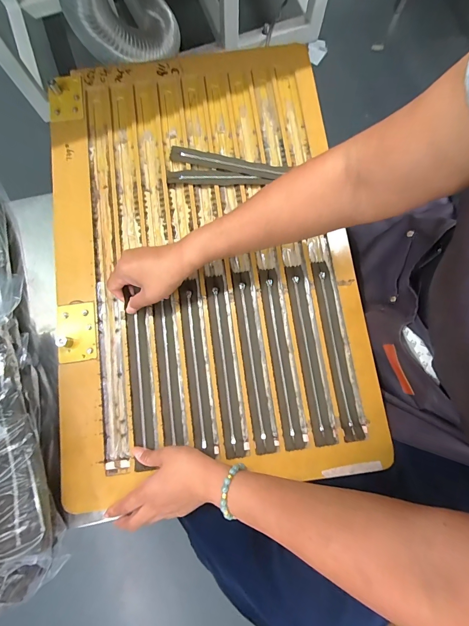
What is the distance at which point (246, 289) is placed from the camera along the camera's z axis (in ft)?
1.49

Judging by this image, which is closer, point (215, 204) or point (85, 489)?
point (85, 489)

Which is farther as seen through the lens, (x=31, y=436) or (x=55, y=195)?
(x=55, y=195)

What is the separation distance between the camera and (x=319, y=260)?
1.517ft

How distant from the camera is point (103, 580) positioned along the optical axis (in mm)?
1118

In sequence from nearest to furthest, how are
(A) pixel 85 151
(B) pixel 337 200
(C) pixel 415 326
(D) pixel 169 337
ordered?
(B) pixel 337 200 < (C) pixel 415 326 < (D) pixel 169 337 < (A) pixel 85 151

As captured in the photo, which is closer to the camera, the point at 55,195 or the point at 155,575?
the point at 55,195

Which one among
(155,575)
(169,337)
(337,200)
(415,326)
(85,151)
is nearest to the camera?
(337,200)

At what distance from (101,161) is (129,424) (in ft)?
1.38

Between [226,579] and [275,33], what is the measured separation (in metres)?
1.56

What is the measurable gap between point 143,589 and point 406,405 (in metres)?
1.29

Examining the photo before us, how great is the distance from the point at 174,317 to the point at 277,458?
0.24 metres

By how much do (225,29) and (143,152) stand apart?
0.89 meters

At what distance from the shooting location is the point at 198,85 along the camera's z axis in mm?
519

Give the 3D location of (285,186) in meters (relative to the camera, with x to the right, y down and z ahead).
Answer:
(0.056, -0.139, 0.327)

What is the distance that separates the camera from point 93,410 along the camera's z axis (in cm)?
42.1

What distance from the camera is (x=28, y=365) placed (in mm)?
428

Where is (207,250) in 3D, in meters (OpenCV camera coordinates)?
(-0.033, -0.077, 0.368)

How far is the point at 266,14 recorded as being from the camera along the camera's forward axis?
1276mm

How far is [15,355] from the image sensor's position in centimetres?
40.0

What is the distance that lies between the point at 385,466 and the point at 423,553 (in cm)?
17.9

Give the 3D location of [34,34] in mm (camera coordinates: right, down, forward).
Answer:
(-781, -1084, 1160)

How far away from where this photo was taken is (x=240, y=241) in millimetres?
356
